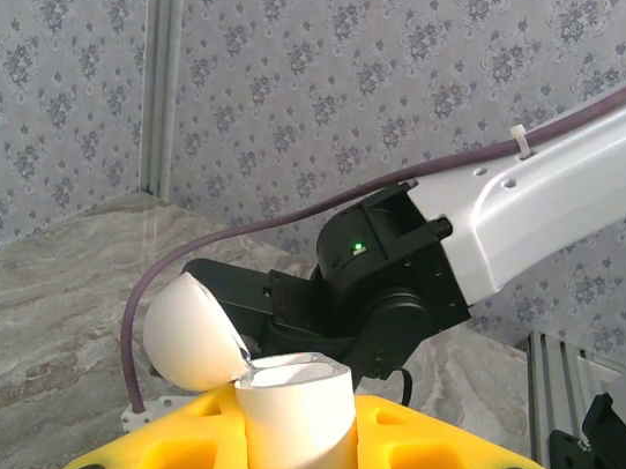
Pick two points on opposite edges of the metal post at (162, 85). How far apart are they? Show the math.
True span ~ 5.7 cm
Endpoints: (144, 84), (177, 86)
Span in the image = sqrt((177 - 144)**2 + (86 - 84)**2) = 33 px
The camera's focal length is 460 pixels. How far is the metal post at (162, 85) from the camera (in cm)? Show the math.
Distance from the camera = focal length * true span / span in the image = 460 * 5.7 / 33 = 79.5 cm
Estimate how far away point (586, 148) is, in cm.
20.8
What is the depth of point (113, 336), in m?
0.52
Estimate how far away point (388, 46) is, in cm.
64.5
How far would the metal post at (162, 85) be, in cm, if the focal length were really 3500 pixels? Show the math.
Distance from the camera = focal length * true span / span in the image = 3500 * 5.7 / 33 = 604.5 cm
